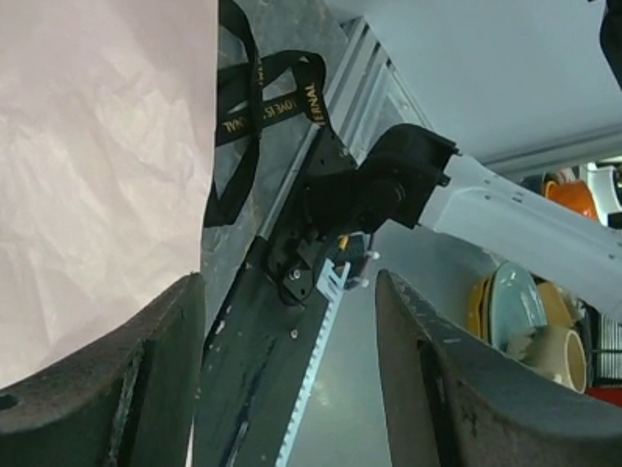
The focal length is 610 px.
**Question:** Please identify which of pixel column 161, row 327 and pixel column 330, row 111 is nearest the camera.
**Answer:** pixel column 161, row 327

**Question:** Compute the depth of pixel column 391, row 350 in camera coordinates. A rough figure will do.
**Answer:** 12 cm

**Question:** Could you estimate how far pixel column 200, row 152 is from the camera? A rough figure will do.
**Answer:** 49 cm

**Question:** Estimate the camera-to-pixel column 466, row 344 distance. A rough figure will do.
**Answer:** 10 cm

